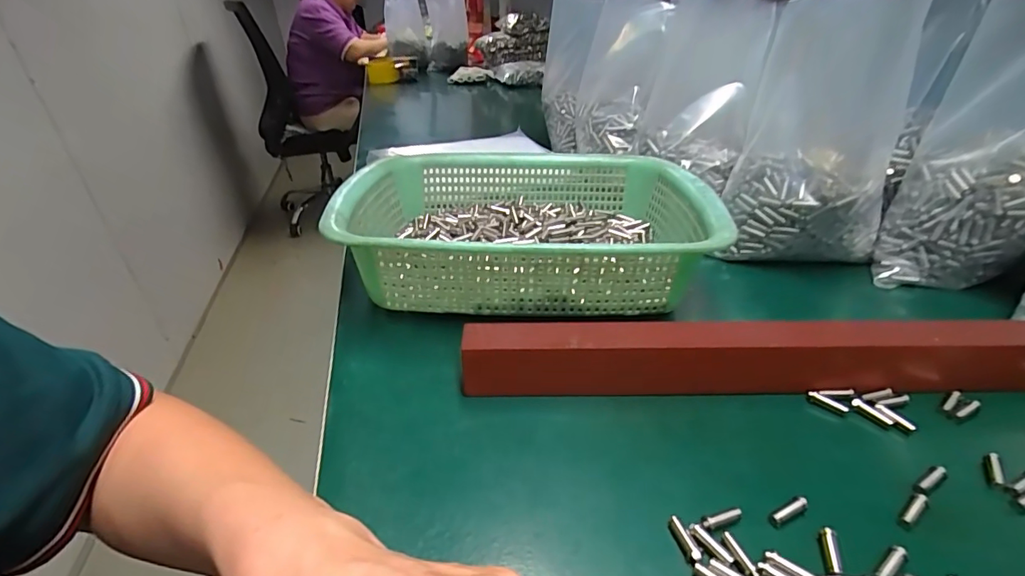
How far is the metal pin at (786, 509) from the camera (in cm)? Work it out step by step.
Endpoints: (771, 523), (807, 498)
Actual span ≈ 2.1 cm
Apparent span = √((807 - 771)² + (523 - 498)²) = 44 px
Focal length ≈ 490 px
Distance = focal length × actual span / apparent span = 490 × 2.1 / 44 = 23.4 cm
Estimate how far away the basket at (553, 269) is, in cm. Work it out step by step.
Endpoints: (319, 232), (737, 232)
Actual span ≈ 36.7 cm
Apparent span = 737 - 319 = 418 px
Distance = focal length × actual span / apparent span = 490 × 36.7 / 418 = 43.0 cm
